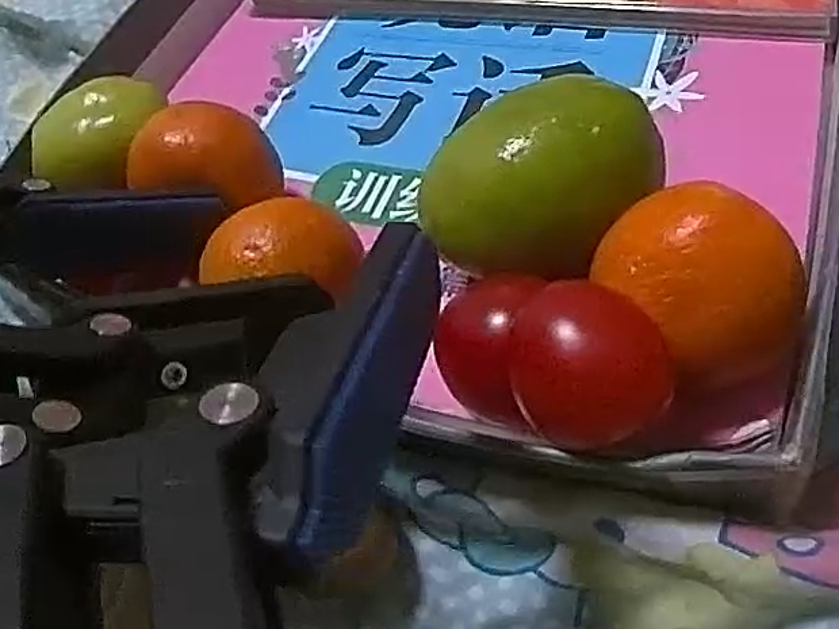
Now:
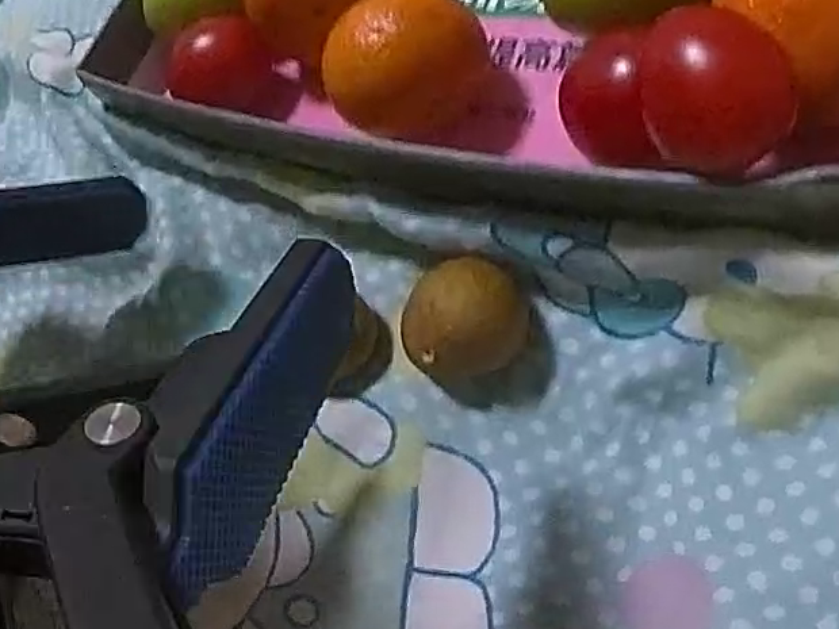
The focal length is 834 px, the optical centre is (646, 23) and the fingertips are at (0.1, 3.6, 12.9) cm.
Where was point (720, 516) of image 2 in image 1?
out of view
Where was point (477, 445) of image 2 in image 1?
out of view
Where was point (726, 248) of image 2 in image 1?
[595, 506]
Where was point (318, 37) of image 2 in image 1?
[199, 233]
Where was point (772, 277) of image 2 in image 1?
[639, 540]
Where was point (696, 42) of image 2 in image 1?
[569, 322]
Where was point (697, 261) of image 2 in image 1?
[566, 516]
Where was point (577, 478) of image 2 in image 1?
out of view
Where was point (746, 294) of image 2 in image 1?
[614, 550]
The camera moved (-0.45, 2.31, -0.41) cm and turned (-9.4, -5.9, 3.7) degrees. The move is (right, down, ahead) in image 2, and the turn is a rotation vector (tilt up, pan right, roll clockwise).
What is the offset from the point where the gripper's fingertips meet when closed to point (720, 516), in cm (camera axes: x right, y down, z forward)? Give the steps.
Same point in image 1: out of view, so can't triangulate
Depth by eye ≈ 13.1 cm
Right of the camera ≈ 1.3 cm
Down from the camera ≈ 8.9 cm
From the fingertips = (right, down, depth) - fingertips = (1.3, 8.9, 13.1) - (0.1, 3.6, 12.9) = (1.2, 5.3, 0.2) cm
If I closed now, would that point be between the fingertips? no
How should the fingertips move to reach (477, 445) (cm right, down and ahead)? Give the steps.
Same point in image 1: out of view, so can't triangulate
Depth by eye ≈ 15.3 cm
Right of the camera ≈ -3.5 cm
Down from the camera ≈ 8.7 cm
From the fingertips = (right, down, depth) - fingertips = (-3.5, 8.7, 15.3) - (0.1, 3.6, 12.9) = (-3.6, 5.1, 2.4) cm
If I closed now, would that point be between the fingertips? no
